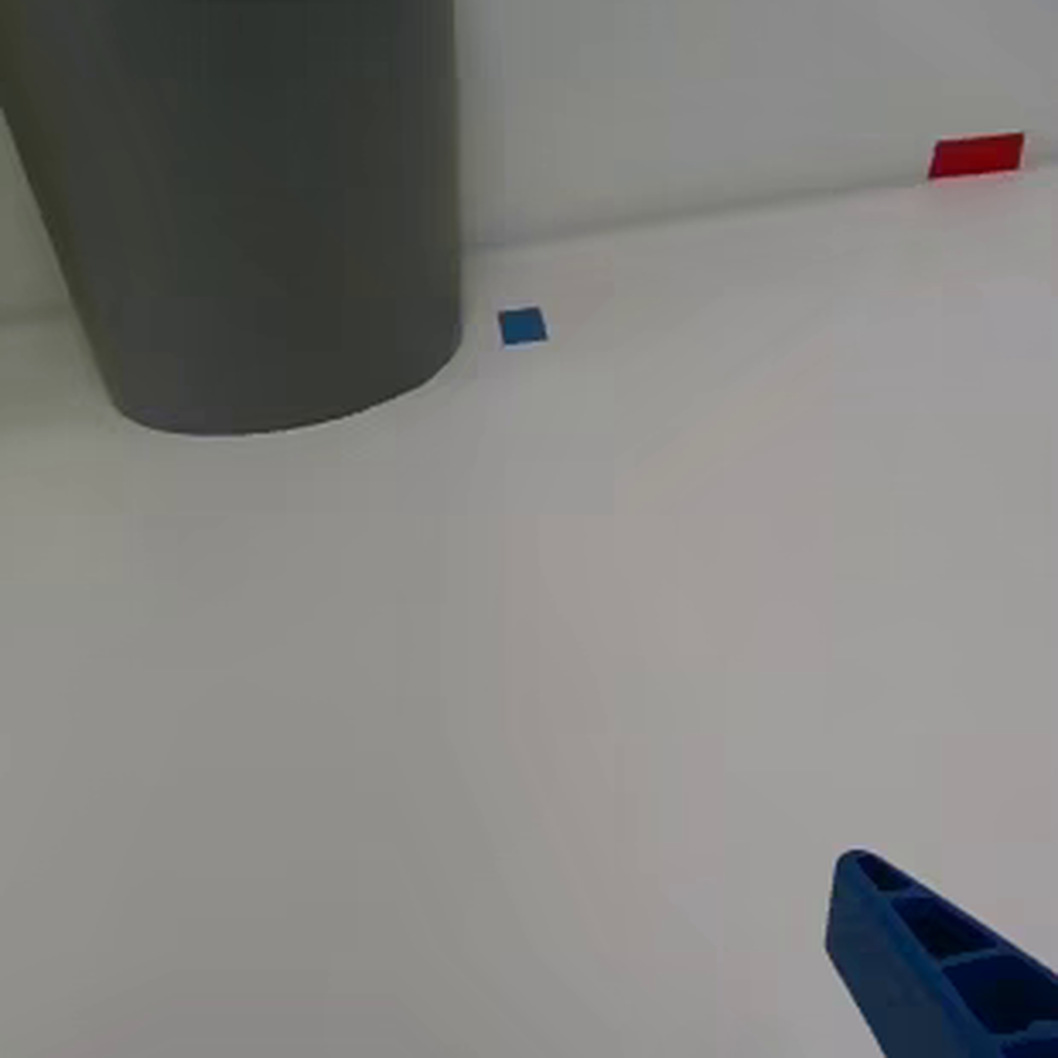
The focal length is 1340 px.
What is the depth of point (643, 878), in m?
0.30
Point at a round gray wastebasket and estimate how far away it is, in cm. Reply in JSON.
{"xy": [223, 63], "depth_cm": 45.0}
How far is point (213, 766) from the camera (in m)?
0.35
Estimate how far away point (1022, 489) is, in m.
0.41
